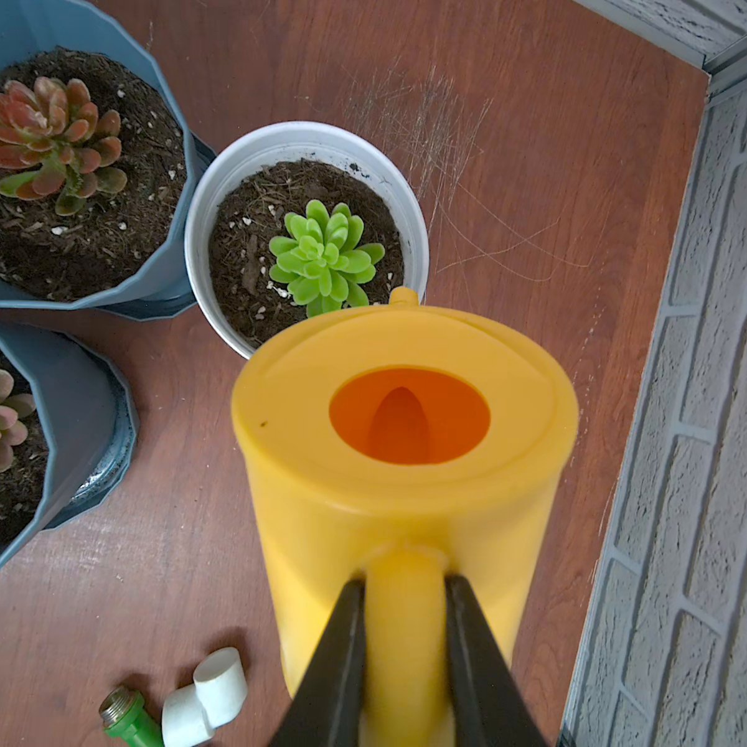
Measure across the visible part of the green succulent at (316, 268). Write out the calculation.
Actual size ≈ 5.5 cm
Edge pixels: (290, 293), (363, 226)
Size in the image = √((363 - 290)² + (293 - 226)²) = 99 px
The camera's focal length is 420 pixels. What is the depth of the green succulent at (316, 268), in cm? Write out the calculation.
Distance from the camera = focal length × actual size / size in the image = 420 × 5.5 / 99 = 23.3 cm
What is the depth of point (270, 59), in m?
0.327
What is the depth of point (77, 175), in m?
0.207
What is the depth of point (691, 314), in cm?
44.0
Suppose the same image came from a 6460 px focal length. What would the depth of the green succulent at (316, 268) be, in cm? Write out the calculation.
Distance from the camera = focal length × actual size / size in the image = 6460 × 5.5 / 99 = 358.9 cm
